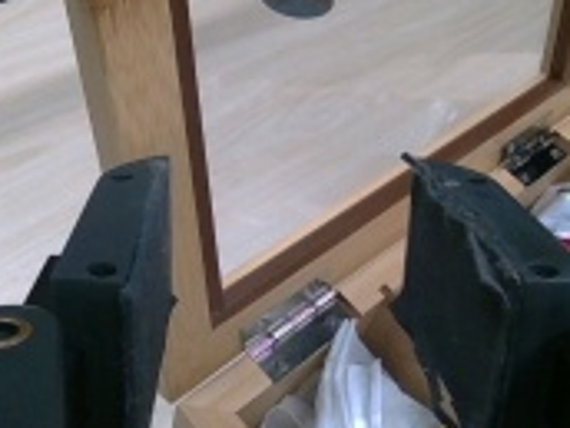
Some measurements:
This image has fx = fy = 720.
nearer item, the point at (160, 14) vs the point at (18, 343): the point at (18, 343)
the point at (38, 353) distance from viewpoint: 7 cm
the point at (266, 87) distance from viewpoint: 19 cm
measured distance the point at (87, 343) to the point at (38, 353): 1 cm
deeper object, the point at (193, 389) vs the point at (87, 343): the point at (193, 389)
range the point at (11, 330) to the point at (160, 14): 9 cm
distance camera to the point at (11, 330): 7 cm
